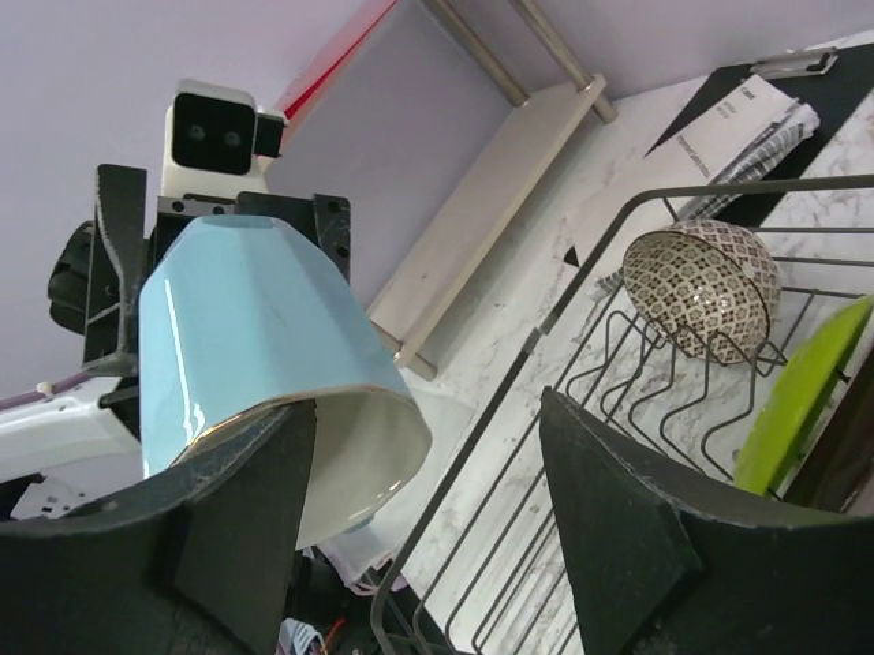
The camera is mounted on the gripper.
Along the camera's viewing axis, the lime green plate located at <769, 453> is 0.24 m out.
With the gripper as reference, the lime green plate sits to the right.
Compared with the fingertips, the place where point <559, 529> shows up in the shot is lower.
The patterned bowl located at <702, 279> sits 0.32 m from the gripper's fingertips.
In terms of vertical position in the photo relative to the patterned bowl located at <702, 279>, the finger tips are further down.
